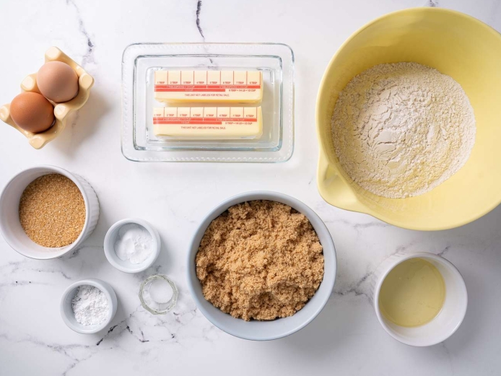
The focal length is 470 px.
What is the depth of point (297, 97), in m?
0.542
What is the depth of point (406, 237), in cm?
54.3
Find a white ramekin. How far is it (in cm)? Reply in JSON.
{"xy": [13, 213], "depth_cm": 53.3}
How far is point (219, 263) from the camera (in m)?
0.489
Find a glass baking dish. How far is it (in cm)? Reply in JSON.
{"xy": [208, 60], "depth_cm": 54.7}
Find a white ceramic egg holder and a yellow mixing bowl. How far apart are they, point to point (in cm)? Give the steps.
White ceramic egg holder: at (58, 107), depth ≈ 52.7 cm
Yellow mixing bowl: at (485, 94), depth ≈ 50.0 cm
Offset in the image plane ≈ 46.5 cm
Depth offset = 52.7 − 50.0 = 2.7 cm
Straight-line distance = √(offset in the image plane² + depth offset²) = √(46.5² + 2.7²) = 46.6 cm
